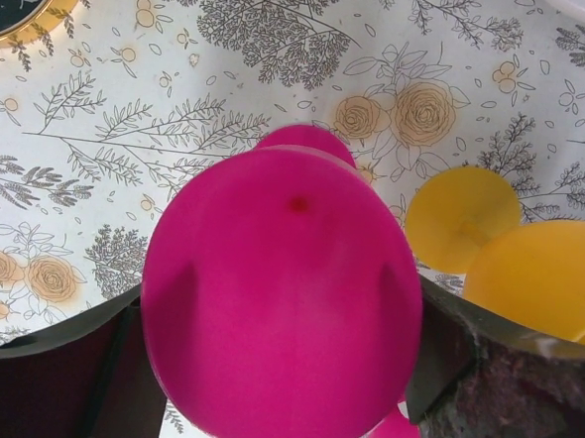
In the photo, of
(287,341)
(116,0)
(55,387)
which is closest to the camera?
(55,387)

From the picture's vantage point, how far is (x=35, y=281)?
0.948 ft

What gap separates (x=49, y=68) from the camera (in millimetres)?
241

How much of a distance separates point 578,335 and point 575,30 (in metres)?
0.204

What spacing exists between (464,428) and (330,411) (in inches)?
1.26

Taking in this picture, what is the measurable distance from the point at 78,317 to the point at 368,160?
7.73 inches

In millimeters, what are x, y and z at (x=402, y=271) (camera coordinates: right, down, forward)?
(27, 13, 95)

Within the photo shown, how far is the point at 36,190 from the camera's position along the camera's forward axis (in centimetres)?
26.6

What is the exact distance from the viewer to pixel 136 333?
0.304ft

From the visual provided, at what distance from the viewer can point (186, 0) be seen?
8.87 inches

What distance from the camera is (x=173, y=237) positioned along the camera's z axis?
9.7 centimetres

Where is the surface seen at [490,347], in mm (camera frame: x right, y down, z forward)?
(35, 23, 69)

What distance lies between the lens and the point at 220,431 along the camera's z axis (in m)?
0.097

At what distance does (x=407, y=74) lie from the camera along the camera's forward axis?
0.232 metres

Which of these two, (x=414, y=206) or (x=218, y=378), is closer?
(x=218, y=378)

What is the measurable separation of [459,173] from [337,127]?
84 mm

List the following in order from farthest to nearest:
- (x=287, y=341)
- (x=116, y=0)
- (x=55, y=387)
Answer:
(x=116, y=0), (x=287, y=341), (x=55, y=387)

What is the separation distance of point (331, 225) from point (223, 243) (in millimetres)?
27

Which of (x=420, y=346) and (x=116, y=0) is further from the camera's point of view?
(x=116, y=0)

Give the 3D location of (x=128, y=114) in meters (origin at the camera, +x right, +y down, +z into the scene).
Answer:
(-0.106, -0.067, 0.247)

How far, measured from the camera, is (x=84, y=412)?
70 millimetres

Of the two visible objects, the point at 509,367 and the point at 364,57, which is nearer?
the point at 509,367

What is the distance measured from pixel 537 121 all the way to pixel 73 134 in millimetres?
295
